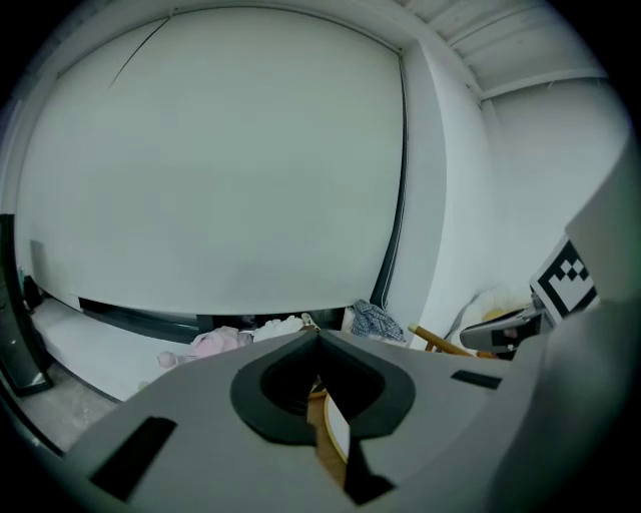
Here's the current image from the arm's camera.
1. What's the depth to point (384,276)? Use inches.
31.7 inches
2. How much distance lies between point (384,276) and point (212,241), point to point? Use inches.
32.7 inches
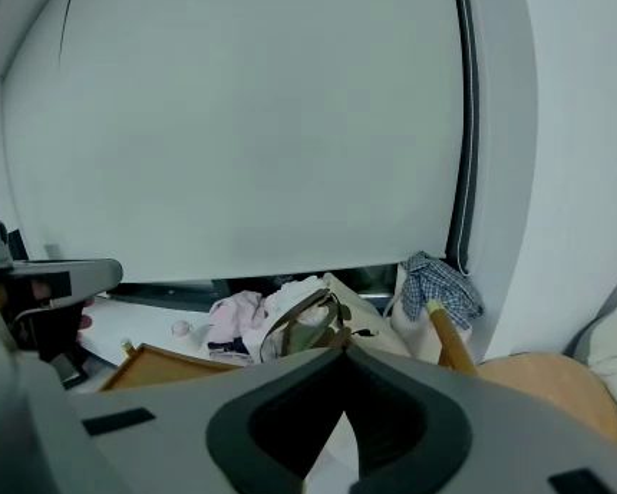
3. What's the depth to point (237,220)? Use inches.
27.8 inches
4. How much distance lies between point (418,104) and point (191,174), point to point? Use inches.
27.7 inches
